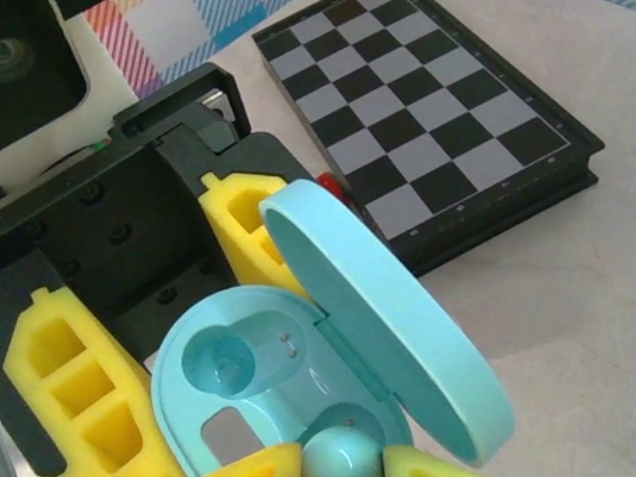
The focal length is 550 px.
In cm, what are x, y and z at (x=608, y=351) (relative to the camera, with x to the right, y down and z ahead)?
(19.7, 7.7, 36.1)

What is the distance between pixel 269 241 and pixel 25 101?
0.181 ft

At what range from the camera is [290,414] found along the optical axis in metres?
0.106

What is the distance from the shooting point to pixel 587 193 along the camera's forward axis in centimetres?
43.7

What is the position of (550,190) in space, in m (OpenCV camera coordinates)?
(0.182, -0.037, 0.428)

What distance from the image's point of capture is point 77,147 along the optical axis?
0.482ft

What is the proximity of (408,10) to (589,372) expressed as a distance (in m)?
0.402

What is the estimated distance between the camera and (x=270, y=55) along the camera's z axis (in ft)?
1.969

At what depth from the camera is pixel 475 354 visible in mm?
78

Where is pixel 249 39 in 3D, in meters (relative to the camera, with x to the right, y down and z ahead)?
(-0.085, -0.248, 0.705)

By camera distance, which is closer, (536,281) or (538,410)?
(538,410)

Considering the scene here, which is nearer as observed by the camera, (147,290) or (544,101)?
(147,290)

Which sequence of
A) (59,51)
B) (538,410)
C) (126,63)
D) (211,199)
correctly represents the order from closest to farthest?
(59,51), (211,199), (538,410), (126,63)

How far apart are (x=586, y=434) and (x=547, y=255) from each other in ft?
0.451

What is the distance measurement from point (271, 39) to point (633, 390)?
489mm

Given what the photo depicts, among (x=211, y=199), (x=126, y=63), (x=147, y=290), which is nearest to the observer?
(x=211, y=199)

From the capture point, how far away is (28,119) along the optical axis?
0.360ft

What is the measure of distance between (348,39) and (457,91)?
5.84 inches

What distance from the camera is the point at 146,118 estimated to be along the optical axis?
151 millimetres

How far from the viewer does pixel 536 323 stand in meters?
0.386

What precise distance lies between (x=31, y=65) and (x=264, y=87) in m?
0.555

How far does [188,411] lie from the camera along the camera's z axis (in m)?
0.106

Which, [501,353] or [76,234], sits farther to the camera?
[501,353]
